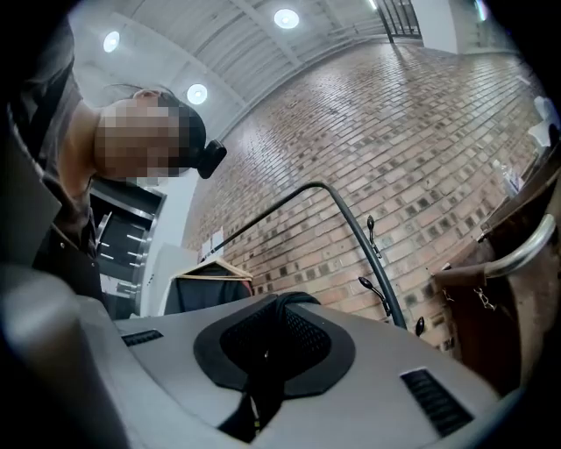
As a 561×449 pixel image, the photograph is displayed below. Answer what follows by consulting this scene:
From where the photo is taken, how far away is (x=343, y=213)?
39.0 cm

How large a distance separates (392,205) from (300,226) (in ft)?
1.534

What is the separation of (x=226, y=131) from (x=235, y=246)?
156.06 inches

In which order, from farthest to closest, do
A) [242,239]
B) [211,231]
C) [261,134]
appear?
[261,134]
[211,231]
[242,239]

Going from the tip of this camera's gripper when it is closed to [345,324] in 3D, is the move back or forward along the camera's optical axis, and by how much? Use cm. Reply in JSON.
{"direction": "back", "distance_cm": 4.7}

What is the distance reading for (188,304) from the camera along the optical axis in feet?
1.734

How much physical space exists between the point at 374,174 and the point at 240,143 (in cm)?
215.0

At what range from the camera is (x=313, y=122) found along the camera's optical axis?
3.395 feet

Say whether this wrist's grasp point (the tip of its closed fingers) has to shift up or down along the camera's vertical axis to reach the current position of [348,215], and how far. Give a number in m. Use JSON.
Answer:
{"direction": "up", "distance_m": 0.077}

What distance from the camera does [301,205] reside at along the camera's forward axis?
0.779 meters

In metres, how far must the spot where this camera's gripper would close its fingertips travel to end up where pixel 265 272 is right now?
0.706

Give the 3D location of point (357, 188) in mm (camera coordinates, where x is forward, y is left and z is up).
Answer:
(608, -386, 179)

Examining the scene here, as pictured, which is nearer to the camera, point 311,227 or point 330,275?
point 330,275

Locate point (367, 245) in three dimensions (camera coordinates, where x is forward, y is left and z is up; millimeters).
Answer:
(307, -225, -57)

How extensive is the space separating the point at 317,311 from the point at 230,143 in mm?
3101

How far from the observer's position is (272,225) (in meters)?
0.864

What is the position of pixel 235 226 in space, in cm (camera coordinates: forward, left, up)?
(112.4, 39.9, -3.0)

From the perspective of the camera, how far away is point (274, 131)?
1.400 metres

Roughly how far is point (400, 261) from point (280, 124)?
1.750 metres

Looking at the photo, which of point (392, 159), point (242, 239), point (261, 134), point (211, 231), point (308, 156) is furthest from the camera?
point (261, 134)

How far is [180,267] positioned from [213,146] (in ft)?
4.864

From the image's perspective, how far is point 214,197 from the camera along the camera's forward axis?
171.3cm

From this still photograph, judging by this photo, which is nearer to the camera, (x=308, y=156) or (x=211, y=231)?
(x=308, y=156)

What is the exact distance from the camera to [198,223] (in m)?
1.776

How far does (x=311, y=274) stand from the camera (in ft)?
1.972

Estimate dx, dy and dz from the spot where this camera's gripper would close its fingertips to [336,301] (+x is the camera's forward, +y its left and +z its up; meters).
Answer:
(0.384, -0.240, -0.276)

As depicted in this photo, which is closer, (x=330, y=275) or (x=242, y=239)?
(x=330, y=275)
